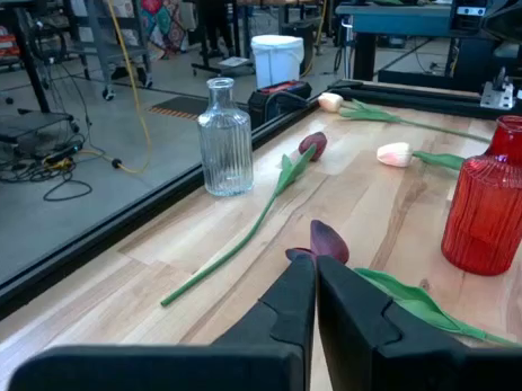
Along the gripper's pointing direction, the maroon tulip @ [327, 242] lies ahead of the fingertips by 17.6 cm.
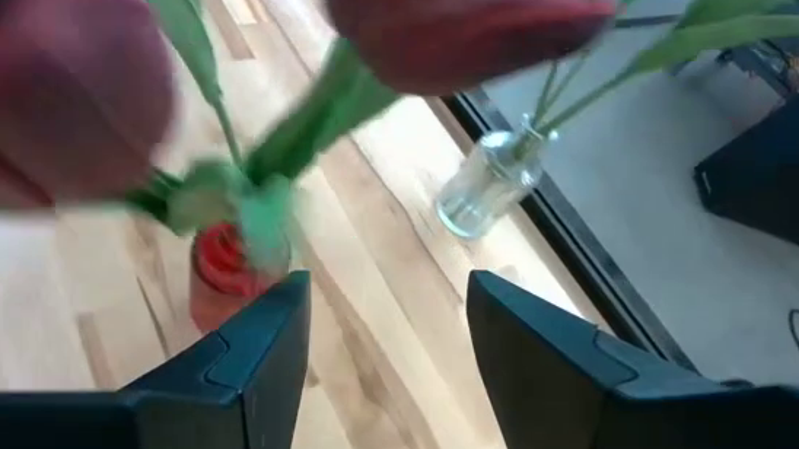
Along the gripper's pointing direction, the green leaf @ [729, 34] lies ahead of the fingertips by 18.2 cm.
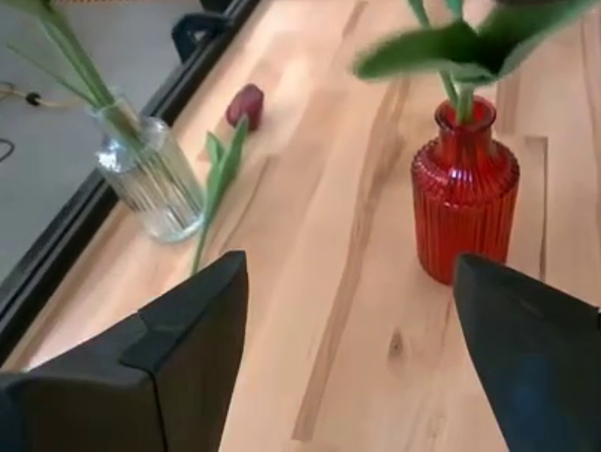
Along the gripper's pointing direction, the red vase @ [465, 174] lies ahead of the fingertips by 14.5 cm.
